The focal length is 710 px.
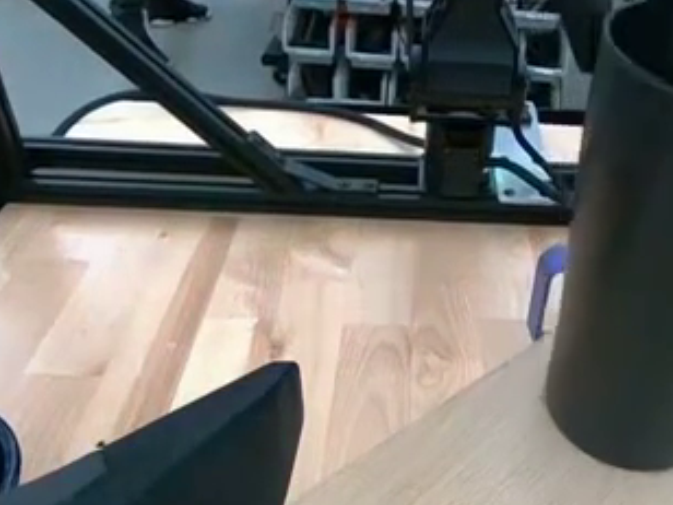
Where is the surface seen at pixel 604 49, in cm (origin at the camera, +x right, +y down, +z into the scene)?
(6.2, -4.8, 15.7)

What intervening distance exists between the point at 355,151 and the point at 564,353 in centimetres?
44.2

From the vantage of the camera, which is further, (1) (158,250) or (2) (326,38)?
(2) (326,38)

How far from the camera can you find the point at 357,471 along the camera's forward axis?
8.79 inches

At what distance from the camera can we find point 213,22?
316.7 centimetres

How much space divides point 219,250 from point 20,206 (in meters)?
0.170

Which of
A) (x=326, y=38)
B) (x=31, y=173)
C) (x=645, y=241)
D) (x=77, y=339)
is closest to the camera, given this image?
(x=645, y=241)

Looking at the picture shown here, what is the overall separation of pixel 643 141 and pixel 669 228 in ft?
0.074

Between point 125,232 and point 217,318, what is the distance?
0.129 m

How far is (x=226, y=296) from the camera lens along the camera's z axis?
1.697 feet

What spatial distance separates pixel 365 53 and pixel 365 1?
17.1 cm

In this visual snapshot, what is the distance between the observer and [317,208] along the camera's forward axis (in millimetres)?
592

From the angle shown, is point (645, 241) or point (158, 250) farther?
point (158, 250)

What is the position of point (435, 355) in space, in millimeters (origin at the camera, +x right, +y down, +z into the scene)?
(66, 68, 462)

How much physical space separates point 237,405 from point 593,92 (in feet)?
0.397

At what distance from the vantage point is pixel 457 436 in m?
0.231

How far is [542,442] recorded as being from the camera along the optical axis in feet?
0.740

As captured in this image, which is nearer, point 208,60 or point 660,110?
point 660,110

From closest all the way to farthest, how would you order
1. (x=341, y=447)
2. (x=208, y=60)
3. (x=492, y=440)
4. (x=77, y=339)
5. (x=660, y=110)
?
(x=660, y=110) < (x=492, y=440) < (x=341, y=447) < (x=77, y=339) < (x=208, y=60)

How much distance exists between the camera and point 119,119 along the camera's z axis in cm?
71.4

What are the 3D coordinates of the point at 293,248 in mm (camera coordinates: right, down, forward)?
(-30, -3, 561)

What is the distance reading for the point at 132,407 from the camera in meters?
0.442

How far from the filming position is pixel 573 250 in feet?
0.639
